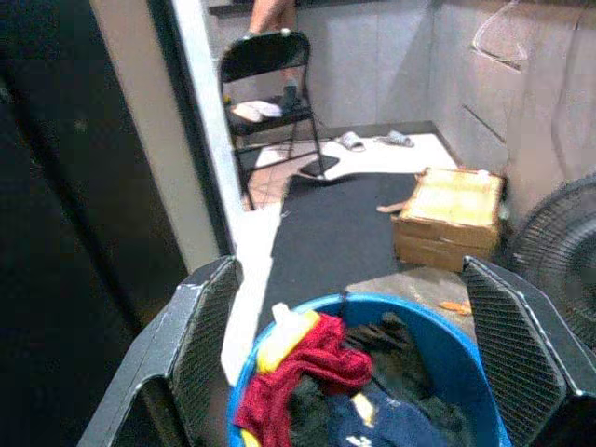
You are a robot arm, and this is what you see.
If you measured straight from the surface at column 569, row 392 to the red cloth near column 308, row 368 with a ruler, what would you get in metres? Reply in plain English.
Answer:
~0.402 m
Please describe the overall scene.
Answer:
The photo shows an indoor space viewed between two dark gripper fingers, with a blue round container of assorted clothing or cloths in the foreground. Beyond it are a dark mat, a cardboard box and a black folding chair, with a fan at the right edge. A person's bare legs are partly visible at the top, and a pair of slippers lies on the floor near the far wall.
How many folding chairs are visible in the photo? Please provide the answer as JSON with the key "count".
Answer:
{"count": 1}
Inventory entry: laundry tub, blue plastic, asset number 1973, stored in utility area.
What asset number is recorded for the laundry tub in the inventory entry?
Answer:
Asset number 1973.
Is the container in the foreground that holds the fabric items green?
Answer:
No, it is blue.
